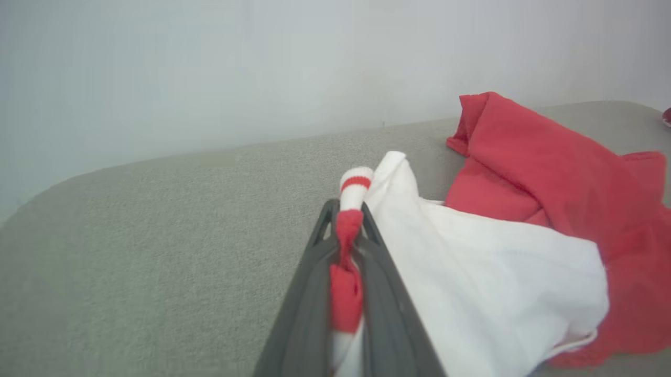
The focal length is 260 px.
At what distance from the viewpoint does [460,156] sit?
321 mm

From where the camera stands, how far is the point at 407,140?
13.94 inches

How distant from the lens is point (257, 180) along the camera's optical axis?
11.07 inches

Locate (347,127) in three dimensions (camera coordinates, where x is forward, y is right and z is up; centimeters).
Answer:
(54.4, 2.3, 15.3)

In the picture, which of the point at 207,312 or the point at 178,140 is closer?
the point at 207,312

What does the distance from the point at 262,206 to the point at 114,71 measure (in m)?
0.365

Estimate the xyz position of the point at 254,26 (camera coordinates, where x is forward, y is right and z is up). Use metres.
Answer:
(0.390, -0.129, 0.270)

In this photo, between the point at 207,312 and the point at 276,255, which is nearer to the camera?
the point at 207,312

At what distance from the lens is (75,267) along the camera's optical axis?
204mm

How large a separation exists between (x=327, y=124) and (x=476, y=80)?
13.58 inches

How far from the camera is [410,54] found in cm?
47.9

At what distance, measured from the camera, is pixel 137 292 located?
18.7cm

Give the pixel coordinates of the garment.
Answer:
(550,173)

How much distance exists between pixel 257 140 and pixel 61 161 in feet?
1.184

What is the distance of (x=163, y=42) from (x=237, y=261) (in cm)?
38.0

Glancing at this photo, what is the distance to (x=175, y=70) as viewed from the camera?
400 millimetres

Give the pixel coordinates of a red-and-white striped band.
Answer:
(356, 181)

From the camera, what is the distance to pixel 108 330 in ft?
0.552
